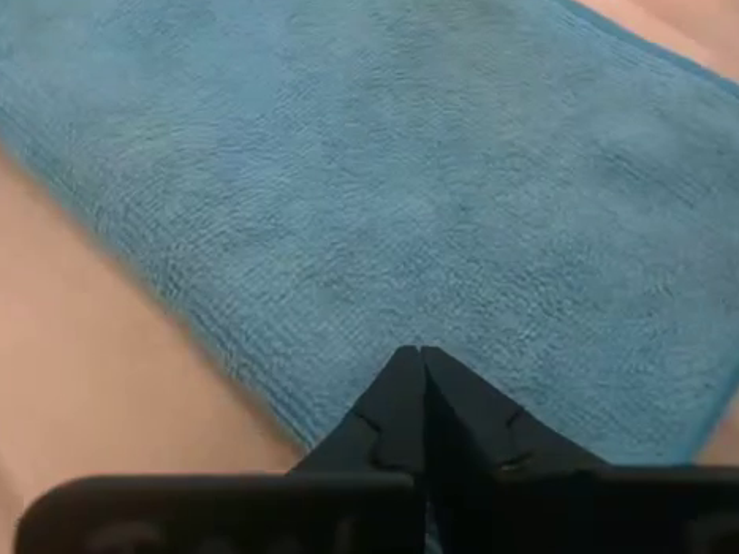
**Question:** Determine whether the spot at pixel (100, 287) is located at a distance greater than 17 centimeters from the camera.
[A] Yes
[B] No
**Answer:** [B]

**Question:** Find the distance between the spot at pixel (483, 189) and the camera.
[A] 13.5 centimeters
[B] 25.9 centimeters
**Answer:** [A]

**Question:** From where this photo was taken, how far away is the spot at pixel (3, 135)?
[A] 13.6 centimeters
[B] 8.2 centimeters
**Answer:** [A]

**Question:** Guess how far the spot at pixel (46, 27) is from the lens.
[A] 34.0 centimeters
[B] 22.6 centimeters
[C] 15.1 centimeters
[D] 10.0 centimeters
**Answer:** [C]

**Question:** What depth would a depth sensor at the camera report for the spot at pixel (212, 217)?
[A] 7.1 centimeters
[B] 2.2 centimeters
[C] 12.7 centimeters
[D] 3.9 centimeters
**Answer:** [C]

